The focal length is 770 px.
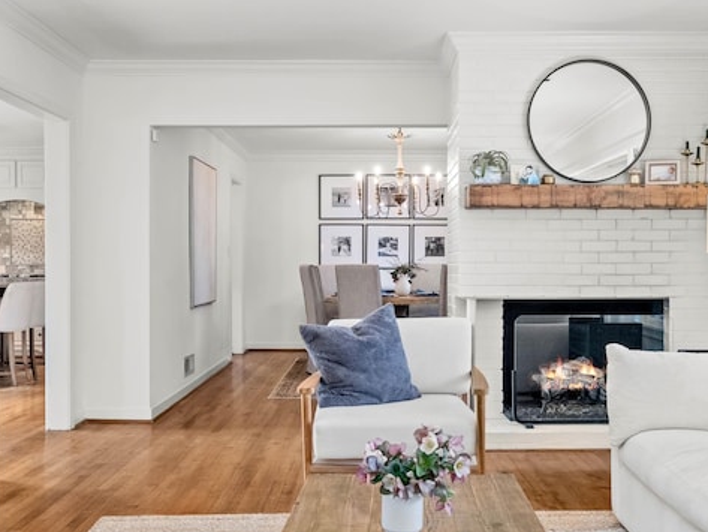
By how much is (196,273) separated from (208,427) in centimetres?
190

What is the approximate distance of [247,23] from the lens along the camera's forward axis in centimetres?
445

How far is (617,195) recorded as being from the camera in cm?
450

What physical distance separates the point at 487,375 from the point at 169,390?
99.4 inches

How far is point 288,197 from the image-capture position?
30.7ft

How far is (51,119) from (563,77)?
3.24 m

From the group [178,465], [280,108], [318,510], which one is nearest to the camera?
[318,510]

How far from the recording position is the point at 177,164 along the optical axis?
20.2 feet

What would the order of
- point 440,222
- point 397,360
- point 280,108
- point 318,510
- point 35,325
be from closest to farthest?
point 318,510 < point 397,360 < point 280,108 < point 35,325 < point 440,222

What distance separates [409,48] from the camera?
492 cm

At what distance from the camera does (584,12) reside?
4238 mm

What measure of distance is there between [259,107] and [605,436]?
3098 mm

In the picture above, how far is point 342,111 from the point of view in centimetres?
530

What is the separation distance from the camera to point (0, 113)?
7203 millimetres

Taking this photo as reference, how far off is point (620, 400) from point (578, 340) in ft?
5.87

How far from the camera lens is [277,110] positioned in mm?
5323

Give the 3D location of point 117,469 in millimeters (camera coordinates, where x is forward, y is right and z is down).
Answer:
(4165, -1263, 1088)

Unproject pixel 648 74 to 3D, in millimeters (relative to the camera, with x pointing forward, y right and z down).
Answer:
(4673, 1792, -1164)

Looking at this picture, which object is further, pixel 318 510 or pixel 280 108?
pixel 280 108

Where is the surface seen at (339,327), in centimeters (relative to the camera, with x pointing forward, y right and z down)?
(360, -7, 29)

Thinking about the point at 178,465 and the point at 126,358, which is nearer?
the point at 178,465

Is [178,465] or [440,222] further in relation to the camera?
[440,222]

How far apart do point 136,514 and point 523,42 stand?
11.1 ft
